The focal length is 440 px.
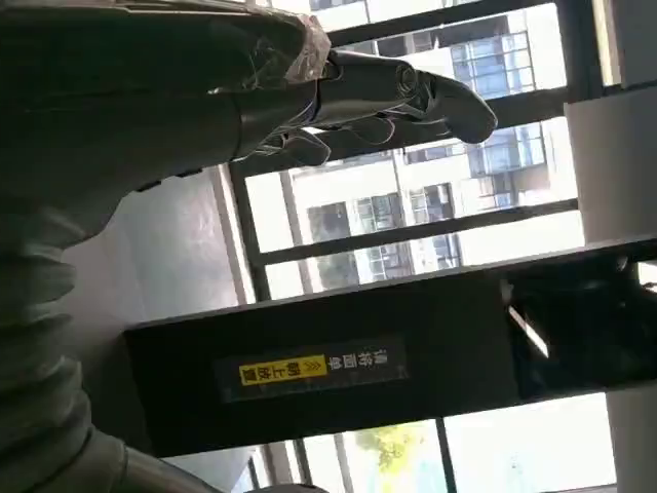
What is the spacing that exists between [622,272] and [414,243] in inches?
82.49

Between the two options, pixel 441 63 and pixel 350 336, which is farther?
pixel 441 63

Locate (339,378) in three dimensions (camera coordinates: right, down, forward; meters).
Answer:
(0.012, 0.135, 0.451)

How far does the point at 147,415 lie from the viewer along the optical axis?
0.497 meters

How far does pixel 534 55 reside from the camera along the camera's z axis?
2.206 m

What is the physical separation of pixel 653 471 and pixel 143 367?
267.1 cm

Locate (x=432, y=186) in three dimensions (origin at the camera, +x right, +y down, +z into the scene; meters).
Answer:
(0.586, -0.336, 2.413)

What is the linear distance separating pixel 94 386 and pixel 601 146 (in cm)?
229.1

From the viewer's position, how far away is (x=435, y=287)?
426mm

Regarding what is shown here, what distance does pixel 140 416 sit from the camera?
49.3 centimetres

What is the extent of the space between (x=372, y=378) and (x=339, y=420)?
0.058 metres

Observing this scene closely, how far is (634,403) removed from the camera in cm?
206.0

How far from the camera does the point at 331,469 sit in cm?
274.5

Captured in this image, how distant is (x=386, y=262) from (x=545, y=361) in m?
2.117

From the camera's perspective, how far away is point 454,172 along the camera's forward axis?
7.816ft

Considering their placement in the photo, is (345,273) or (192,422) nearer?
(192,422)

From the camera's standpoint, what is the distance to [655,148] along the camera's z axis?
194.0cm

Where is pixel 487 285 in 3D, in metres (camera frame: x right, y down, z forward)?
(0.156, 0.038, 0.415)

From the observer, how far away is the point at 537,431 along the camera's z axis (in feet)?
7.914

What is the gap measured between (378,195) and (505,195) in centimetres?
70.5

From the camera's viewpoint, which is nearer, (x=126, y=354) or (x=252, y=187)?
(x=126, y=354)
